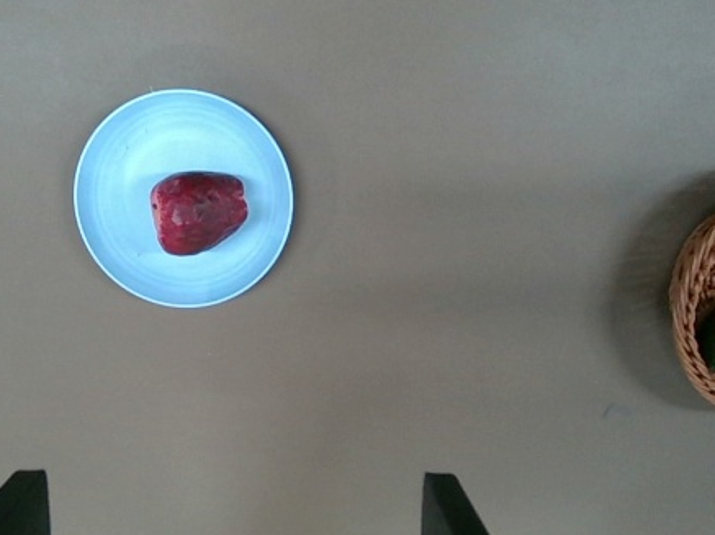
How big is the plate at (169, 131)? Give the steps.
Real size ≈ 19.8 cm
Edge pixels: (74, 197), (292, 197)
Apparent size = 292 - 74 = 218 px
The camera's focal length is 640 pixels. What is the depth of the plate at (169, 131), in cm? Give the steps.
Distance = focal length * real size / apparent size = 640 * 19.8 / 218 = 58.1 cm
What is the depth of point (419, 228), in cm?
60.2
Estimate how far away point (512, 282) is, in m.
0.613
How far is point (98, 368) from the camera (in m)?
0.641
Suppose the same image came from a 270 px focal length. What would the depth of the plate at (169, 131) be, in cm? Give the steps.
Distance = focal length * real size / apparent size = 270 * 19.8 / 218 = 24.5 cm
